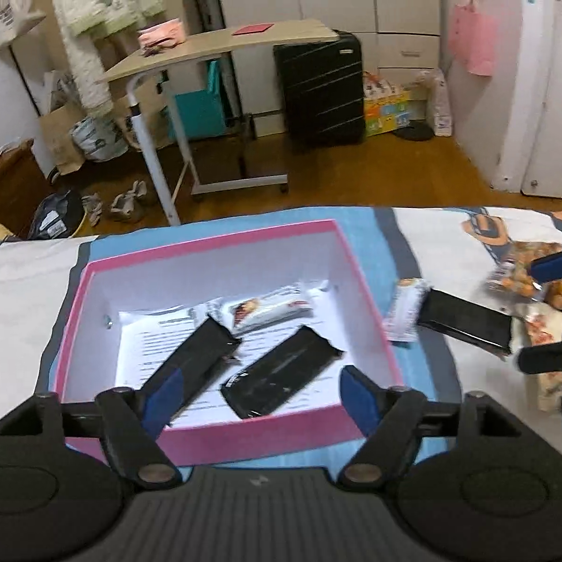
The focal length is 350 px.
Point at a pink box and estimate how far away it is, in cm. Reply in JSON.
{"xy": [259, 261], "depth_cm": 40.6}
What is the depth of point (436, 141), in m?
1.483
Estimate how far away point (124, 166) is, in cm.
168.9
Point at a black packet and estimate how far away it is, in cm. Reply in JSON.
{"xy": [282, 372], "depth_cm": 36.9}
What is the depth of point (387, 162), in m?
1.400
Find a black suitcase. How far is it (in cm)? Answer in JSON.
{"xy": [319, 75], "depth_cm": 124.0}
